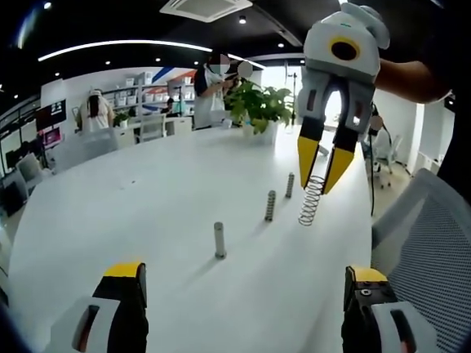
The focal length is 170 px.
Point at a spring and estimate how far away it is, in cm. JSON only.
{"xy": [312, 202], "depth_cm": 16.1}
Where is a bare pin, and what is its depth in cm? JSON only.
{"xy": [219, 239], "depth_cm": 20.9}
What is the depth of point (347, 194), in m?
0.404
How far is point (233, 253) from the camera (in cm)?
23.4
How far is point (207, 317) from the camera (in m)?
0.144
